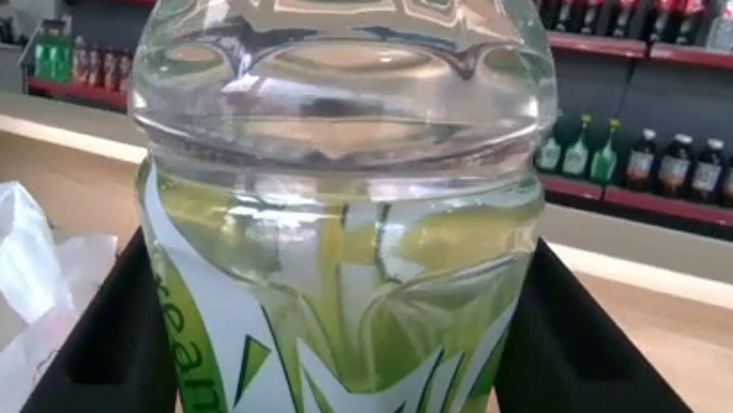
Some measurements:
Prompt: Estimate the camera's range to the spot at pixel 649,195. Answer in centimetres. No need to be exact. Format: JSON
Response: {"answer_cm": 170}

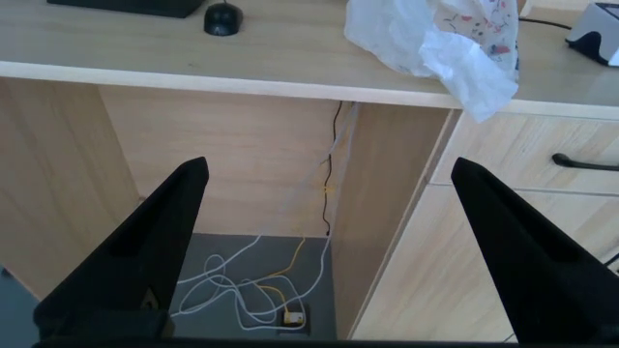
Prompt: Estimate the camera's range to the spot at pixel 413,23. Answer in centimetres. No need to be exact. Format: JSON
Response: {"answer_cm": 33}

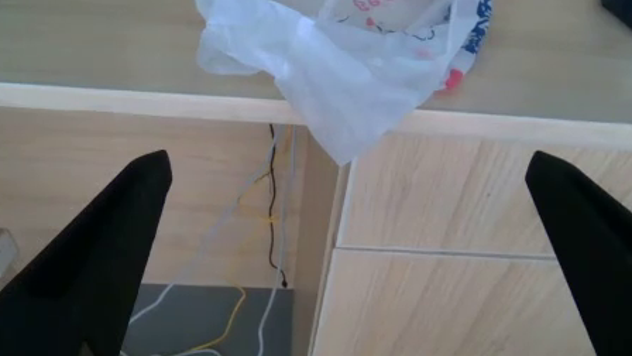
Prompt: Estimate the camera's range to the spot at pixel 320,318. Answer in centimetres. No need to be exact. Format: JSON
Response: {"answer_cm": 48}

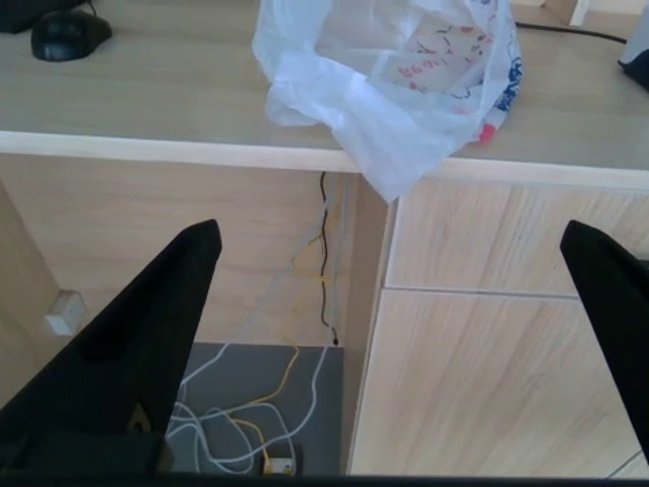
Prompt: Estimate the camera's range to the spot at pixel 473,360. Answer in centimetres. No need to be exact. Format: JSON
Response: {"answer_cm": 50}

